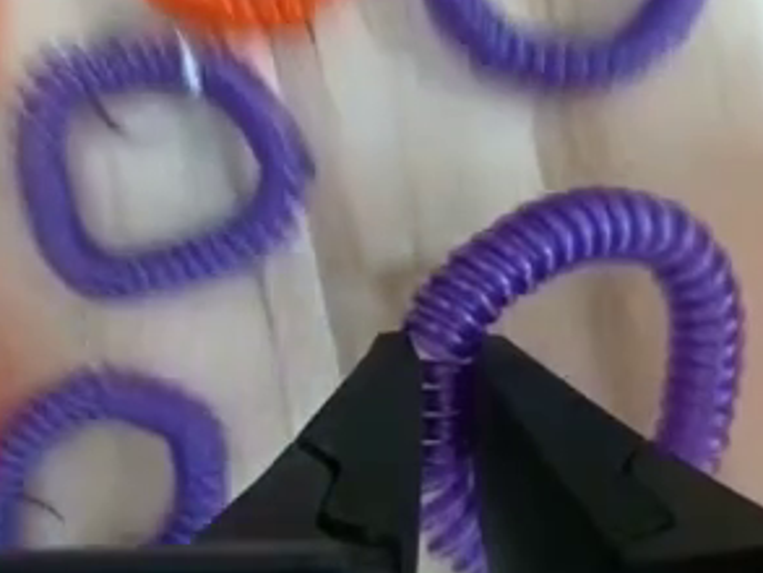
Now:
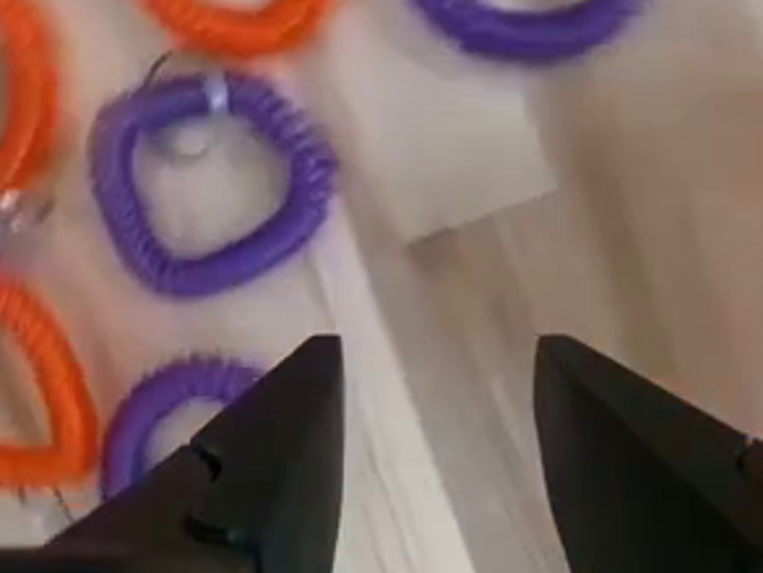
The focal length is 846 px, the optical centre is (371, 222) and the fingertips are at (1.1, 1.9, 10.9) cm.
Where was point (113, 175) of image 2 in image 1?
[41, 142]
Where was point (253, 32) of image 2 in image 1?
[240, 2]
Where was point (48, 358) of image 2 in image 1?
out of view
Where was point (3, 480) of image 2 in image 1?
out of view
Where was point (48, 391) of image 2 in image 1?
out of view
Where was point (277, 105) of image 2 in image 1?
[255, 91]
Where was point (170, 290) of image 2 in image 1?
[89, 288]
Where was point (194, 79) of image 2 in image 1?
[161, 44]
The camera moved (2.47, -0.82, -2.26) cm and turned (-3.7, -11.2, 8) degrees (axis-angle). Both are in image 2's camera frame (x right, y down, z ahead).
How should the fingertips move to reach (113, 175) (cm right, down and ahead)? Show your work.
Match in image 1: (41, 142)
Lens distortion: small
Without the rotation = (41, 142) rotated by (3.7, 11.2, -8) degrees = (207, 126)
Parallax in x = 207 - 113 = 94 px
Pixels from centre = 207 - 371 = -164 px
Depth = (focal length * move right - pixels from centre * move ahead) / parallax = (846 * 2.47 - (-164) * (-2.26)) / 94 = (2089.62 - 370.64) / 94 = 1718.98 / 94 = 18.3 cm
Right of the camera = (x - centre x) * depth / focal length = (113 - 371) * 18.3 / 846 = -5.6 cm
Down from the camera = (y - centre y) * depth / focal length = (175 - 222) * 18.3 / 846 = -1.0 cm
Offset = (right, down, depth) - fingertips = (-5.6, -1.0, 18.3) - (1.1, 1.9, 10.9) = (-6.7, -2.9, 7.4) cm
Is that point where the fingertips would close? no
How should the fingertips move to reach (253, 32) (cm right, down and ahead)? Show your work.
Match in image 1: (240, 2)
Lens distortion: small
Without the rotation = (240, 2) rotated by (3.7, 11.2, -8) degrees = (372, -45)
Parallax in x = 372 - 253 = 119 px
Pixels from centre = 372 - 371 = 1 px
Depth = (focal length * move right - pixels from centre * move ahead) / parallax = (846 * 2.47 - 1 * (-2.26)) / 119 = (2089.62 - (-2.26)) / 119 = 2091.88 / 119 = 17.6 cm
Right of the camera = (x - centre x) * depth / focal length = (253 - 371) * 17.6 / 846 = -2.5 cm
Down from the camera = (y - centre y) * depth / focal length = (32 - 222) * 17.6 / 846 = -4.0 cm
Offset = (right, down, depth) - fingertips = (-2.5, -4.0, 17.6) - (1.1, 1.9, 10.9) = (-3.6, -5.9, 6.7) cm
Is that point where the fingertips would close? no
